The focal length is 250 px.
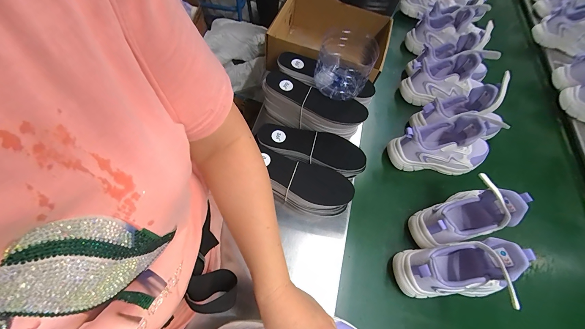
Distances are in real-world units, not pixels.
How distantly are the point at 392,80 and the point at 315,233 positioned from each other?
513 millimetres

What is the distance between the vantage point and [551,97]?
2.328ft

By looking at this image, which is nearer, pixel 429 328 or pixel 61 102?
pixel 61 102

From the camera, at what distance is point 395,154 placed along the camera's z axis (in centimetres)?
55.5

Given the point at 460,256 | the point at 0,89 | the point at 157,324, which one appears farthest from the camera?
the point at 460,256

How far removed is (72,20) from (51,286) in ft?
0.470

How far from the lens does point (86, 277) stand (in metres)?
0.150

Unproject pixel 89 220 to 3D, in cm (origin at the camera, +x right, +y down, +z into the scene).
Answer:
(-11.9, 3.3, 14.5)

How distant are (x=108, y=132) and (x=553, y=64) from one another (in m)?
1.173

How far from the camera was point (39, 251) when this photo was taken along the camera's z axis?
5.23 inches

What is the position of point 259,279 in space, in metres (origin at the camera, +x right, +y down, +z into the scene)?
(-0.035, 0.123, 0.265)

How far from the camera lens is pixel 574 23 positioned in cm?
75.6

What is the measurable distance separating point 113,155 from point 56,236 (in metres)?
0.052

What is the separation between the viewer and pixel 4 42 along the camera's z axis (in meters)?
0.104

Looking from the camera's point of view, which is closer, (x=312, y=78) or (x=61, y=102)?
(x=61, y=102)

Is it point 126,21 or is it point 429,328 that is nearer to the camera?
point 126,21

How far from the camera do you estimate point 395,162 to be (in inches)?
22.07

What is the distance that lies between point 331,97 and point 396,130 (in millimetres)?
220

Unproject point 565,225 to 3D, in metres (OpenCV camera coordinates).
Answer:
(0.604, 0.134, 0.545)

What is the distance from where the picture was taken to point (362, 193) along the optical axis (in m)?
0.545

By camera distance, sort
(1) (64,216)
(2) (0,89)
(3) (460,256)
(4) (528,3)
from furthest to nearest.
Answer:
1. (4) (528,3)
2. (3) (460,256)
3. (1) (64,216)
4. (2) (0,89)

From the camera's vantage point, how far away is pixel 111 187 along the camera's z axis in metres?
0.146
